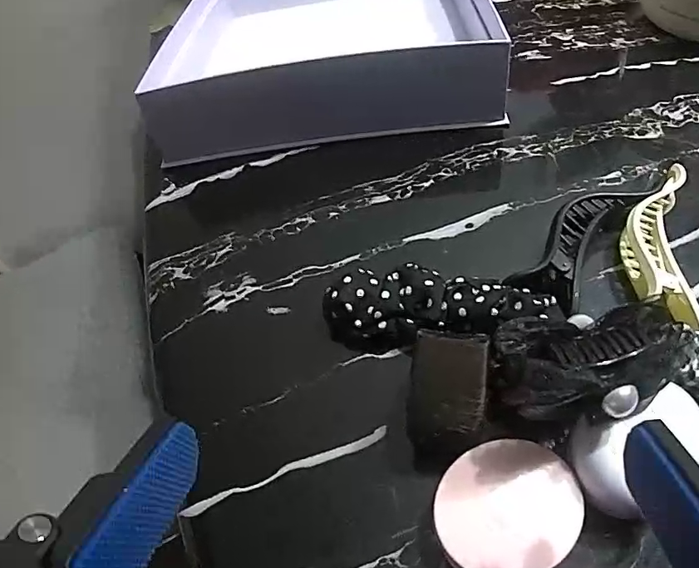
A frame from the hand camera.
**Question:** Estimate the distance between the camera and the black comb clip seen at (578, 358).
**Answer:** About 5.5 inches

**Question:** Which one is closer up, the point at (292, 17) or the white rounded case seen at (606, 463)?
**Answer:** The white rounded case seen at (606, 463)

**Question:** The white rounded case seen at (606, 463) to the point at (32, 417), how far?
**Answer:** About 25.3 inches

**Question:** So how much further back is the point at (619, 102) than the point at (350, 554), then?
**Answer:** About 4.9 inches

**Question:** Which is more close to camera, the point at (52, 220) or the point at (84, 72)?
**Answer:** The point at (84, 72)

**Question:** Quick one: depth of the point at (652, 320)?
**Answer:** About 5.7 inches

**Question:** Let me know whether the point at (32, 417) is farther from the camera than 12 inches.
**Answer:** Yes

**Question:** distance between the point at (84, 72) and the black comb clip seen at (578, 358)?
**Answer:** About 26.9 inches

